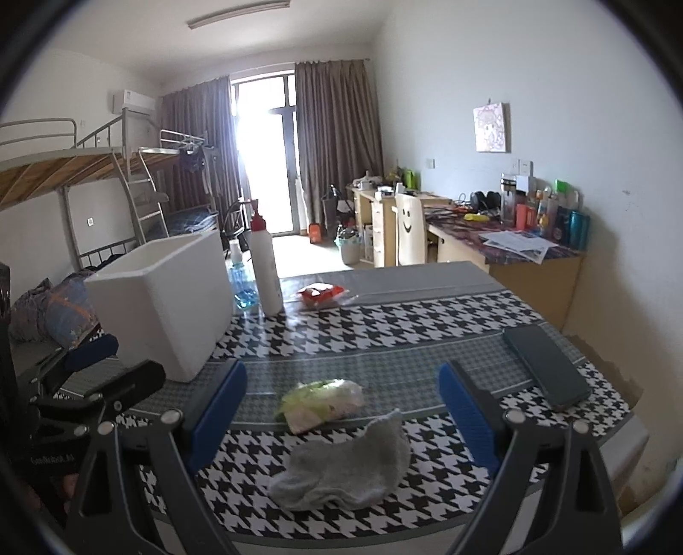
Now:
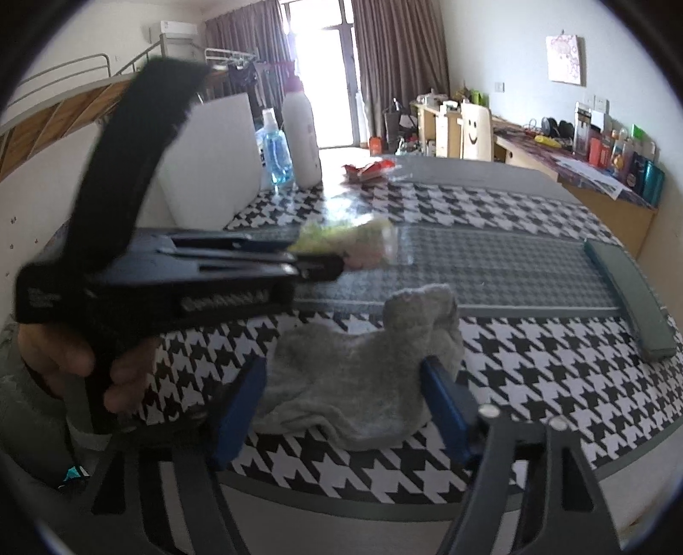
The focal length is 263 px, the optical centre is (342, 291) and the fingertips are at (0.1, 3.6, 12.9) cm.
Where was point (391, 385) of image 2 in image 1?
[370, 469]
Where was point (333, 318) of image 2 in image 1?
[321, 434]
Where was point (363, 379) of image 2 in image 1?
[351, 469]
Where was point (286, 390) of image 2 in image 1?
[306, 484]
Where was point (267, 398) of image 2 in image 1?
[296, 490]
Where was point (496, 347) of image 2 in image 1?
[432, 435]
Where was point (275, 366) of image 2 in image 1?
[294, 471]
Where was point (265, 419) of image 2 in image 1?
[300, 502]
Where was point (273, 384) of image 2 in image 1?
[297, 482]
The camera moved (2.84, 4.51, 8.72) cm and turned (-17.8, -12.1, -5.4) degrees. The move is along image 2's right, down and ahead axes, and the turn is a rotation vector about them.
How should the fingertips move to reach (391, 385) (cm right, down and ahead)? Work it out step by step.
In image 1: (370, 469)
Lens distortion: too large to triangulate
Depth ≈ 12.1 cm
Right of the camera ≈ 2.4 cm
Down from the camera ≈ 4.6 cm
Offset = (right, down, depth) - fingertips = (2.4, 4.6, 12.1) - (0.1, 3.6, 12.9) = (2.3, 1.0, -0.8) cm
Would the fingertips close on that exact spot? maybe
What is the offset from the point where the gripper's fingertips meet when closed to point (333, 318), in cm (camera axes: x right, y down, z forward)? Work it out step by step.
In image 1: (321, 434)
Lens distortion: too large to triangulate
Depth ≈ 17.2 cm
Right of the camera = (x - centre x) × depth / focal length = (333 - 342) × 17.2 / 263 = -0.6 cm
Down from the camera = (y - centre y) × depth / focal length = (318 - 291) × 17.2 / 263 = 1.8 cm
Offset = (right, down, depth) - fingertips = (-0.6, 1.8, 17.2) - (0.1, 3.6, 12.9) = (-0.7, -1.8, 4.3) cm
Would the fingertips close on that exact spot? no
